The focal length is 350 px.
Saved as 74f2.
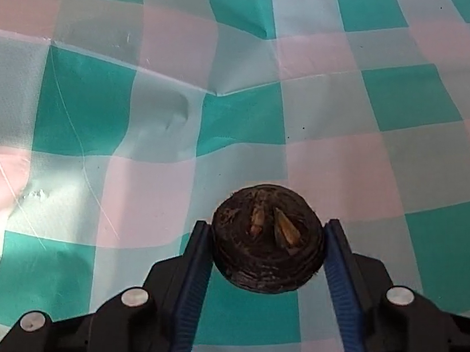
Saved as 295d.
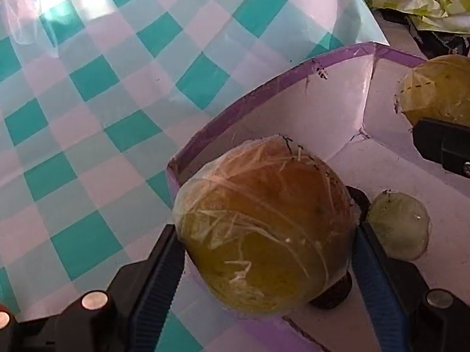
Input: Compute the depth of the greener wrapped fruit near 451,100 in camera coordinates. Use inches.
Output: The greener wrapped fruit near 451,100 is at a depth of 5.3 inches.
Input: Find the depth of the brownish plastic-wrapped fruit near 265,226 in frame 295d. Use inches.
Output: The camera depth at the brownish plastic-wrapped fruit near 265,226 in frame 295d is 3.8 inches.
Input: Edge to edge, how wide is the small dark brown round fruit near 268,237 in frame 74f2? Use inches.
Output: The physical width of the small dark brown round fruit near 268,237 in frame 74f2 comes out to 1.4 inches.
